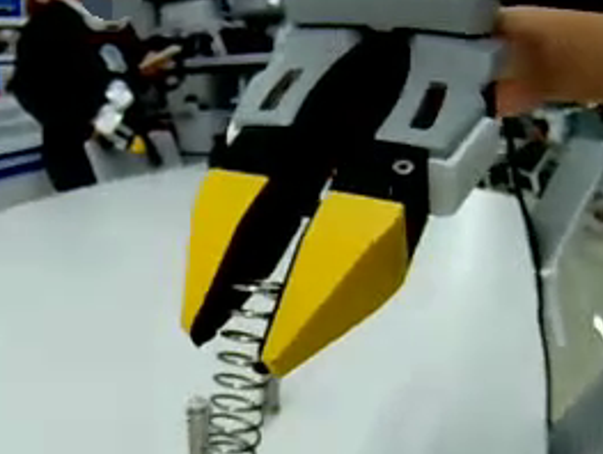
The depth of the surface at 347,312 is 11.4 cm.
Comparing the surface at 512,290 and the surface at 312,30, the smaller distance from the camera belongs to the surface at 312,30.
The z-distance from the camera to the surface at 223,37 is 246.2 cm.
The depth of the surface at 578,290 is 295.3 cm.
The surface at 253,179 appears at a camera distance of 13.3 cm.
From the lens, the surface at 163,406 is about 33.9 cm away.
